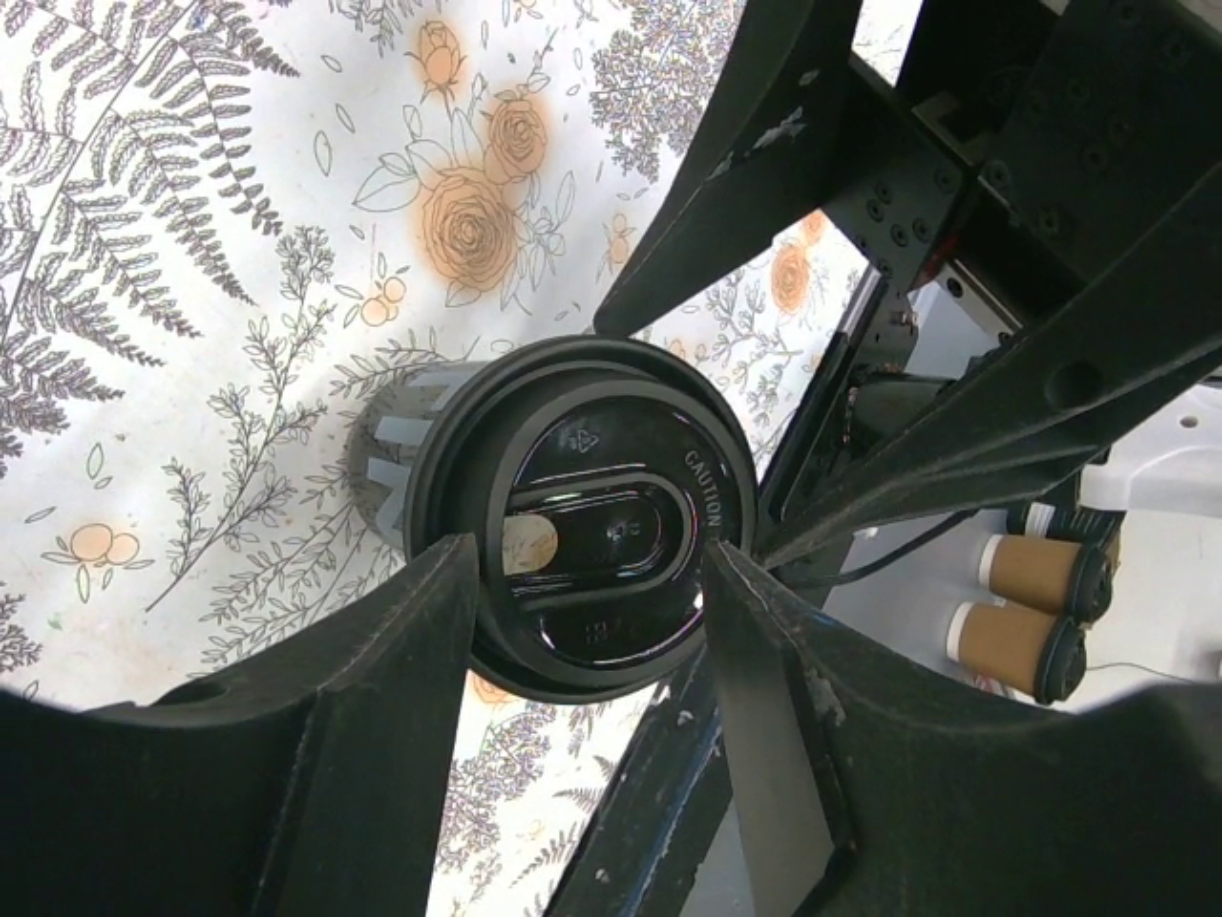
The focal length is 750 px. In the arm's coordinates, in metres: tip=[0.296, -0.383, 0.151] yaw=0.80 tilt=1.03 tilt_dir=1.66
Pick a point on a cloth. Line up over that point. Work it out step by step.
Cloth: pixel (277, 205)
Going straight down, the gripper lands at: (533, 540)
Offset right in the image: about -0.002 m
Offset up in the image: about 0.081 m
Image right, in the arm's axes = (cos(yaw), sin(yaw)) = (cos(0.80), sin(0.80)) = (0.697, 0.717)
Image up, in the arm's axes = (-sin(yaw), cos(yaw)) = (-0.717, 0.697)
Move = offset right * image right + offset up * image up = -0.002 * (0.697, 0.717) + 0.081 * (-0.717, 0.697) = (-0.059, 0.055) m
Target = tip + move = (0.296, -0.383) + (-0.059, 0.055) = (0.237, -0.328) m
Distance to move = sqrt((-0.059)^2 + 0.055^2) = 0.081 m
Already lined up (within 0.02 m)? 0.081 >= 0.02, so no
